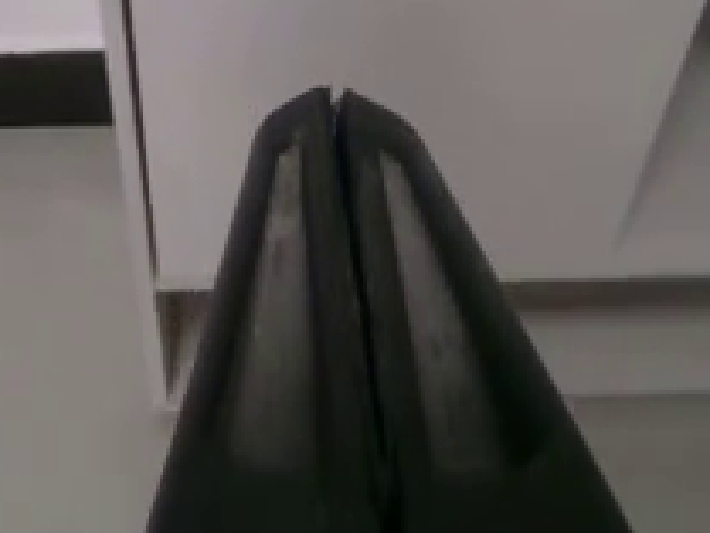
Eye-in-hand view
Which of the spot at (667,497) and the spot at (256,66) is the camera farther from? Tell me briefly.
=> the spot at (667,497)
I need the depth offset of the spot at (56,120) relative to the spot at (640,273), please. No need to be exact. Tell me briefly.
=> 159 mm, approximately.
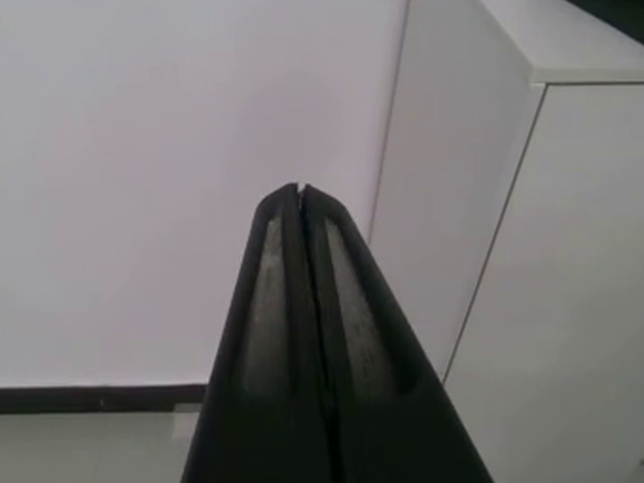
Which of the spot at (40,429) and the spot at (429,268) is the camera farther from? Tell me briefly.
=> the spot at (40,429)
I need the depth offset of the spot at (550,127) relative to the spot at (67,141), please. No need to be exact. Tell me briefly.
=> -226 mm, approximately.
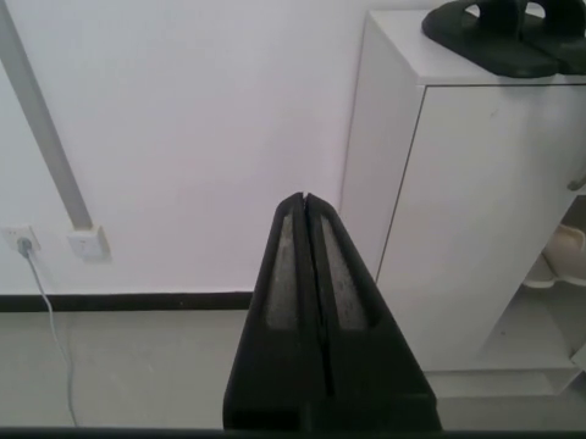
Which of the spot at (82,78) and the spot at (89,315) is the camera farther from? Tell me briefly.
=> the spot at (89,315)
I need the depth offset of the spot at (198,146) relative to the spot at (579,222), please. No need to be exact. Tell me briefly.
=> -92 mm, approximately.
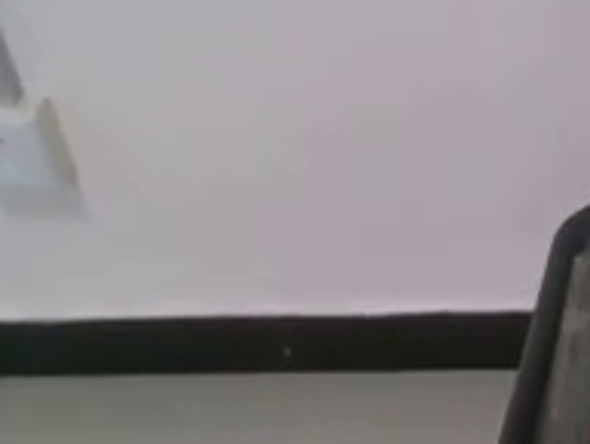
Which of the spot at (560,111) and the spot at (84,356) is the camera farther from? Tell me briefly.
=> the spot at (84,356)
